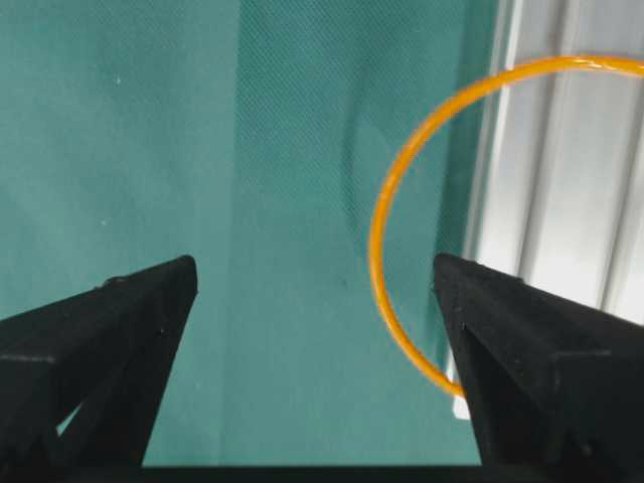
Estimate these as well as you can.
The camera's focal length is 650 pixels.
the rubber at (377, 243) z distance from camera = 0.246 m.
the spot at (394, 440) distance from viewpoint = 0.283 m.
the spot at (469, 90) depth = 0.227 m.
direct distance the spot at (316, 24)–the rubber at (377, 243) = 0.082 m.
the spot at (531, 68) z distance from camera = 0.209 m.
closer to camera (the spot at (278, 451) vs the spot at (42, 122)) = The spot at (42, 122).
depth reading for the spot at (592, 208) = 0.222 m.
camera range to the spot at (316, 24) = 0.229 m.
